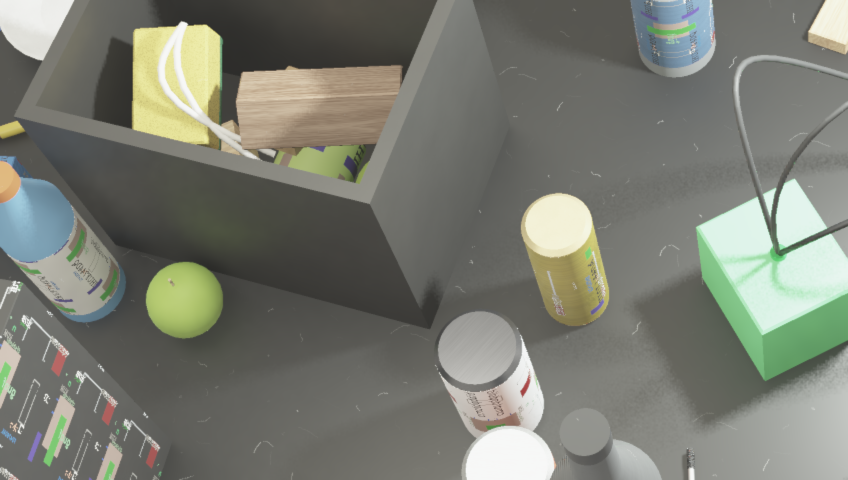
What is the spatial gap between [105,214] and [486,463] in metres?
0.42

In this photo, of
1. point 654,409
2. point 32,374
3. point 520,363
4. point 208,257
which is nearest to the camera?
point 32,374

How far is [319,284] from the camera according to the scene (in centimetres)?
139.7

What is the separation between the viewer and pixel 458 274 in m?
1.42

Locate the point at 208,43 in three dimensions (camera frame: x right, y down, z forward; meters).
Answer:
(-0.171, -0.156, 1.358)

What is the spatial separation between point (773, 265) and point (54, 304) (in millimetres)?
604

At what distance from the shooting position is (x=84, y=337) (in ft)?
4.79

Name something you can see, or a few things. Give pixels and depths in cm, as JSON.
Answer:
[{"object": "bolt", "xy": [690, 464], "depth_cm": 129.5}]

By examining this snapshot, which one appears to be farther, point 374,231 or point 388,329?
point 388,329

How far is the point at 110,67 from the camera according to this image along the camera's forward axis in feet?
4.57

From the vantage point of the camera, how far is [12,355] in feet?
3.72

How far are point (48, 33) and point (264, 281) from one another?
0.36 meters

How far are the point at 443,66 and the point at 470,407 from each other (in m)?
0.26

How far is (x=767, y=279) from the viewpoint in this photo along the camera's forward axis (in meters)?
1.26

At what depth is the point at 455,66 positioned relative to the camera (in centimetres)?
130.7

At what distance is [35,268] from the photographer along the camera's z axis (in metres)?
1.37

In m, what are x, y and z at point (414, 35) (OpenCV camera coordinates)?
(-0.008, -0.163, 1.363)
